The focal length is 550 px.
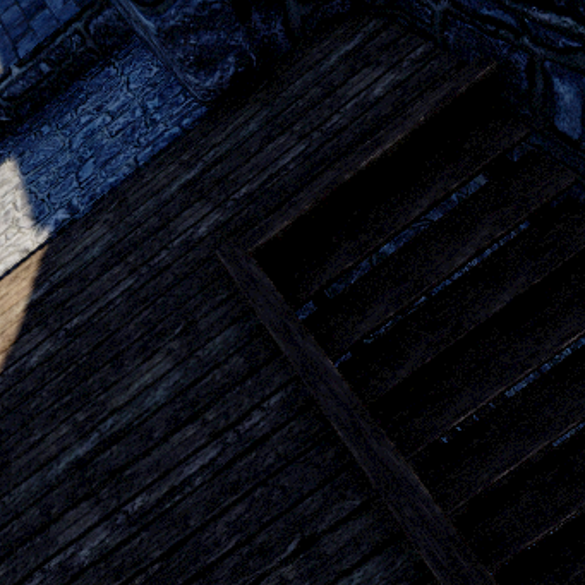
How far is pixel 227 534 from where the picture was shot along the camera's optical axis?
2.59 metres

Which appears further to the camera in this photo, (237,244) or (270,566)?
(237,244)

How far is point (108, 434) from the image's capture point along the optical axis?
3.17 meters

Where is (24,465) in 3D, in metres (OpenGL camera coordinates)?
(-1.68, -1.09, -3.29)

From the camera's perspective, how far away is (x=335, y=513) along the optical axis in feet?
8.06

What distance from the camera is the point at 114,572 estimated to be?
270 cm

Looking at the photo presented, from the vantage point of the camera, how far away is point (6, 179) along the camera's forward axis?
526 cm

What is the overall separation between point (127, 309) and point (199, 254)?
0.62 metres

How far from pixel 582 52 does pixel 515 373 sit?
175cm

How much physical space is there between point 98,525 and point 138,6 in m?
3.28

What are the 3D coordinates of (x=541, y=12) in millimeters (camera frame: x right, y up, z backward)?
(1307, 1475, -3087)

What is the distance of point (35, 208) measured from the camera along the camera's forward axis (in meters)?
4.79

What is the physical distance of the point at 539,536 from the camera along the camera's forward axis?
3151mm

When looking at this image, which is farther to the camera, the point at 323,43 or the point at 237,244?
the point at 323,43

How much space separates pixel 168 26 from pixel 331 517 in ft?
10.6

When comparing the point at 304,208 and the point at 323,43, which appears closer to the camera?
the point at 304,208

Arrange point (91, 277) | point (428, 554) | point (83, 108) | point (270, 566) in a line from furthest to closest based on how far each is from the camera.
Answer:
point (83, 108)
point (91, 277)
point (270, 566)
point (428, 554)

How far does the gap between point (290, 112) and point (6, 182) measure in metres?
3.02

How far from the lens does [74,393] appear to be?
3.44 meters

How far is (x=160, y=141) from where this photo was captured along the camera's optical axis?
4.57 meters

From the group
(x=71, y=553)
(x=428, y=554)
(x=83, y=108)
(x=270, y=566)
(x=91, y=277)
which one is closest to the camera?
(x=428, y=554)

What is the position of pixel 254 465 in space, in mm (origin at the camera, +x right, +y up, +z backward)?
(-198, -880, -2723)

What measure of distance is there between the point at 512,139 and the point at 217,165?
199 centimetres
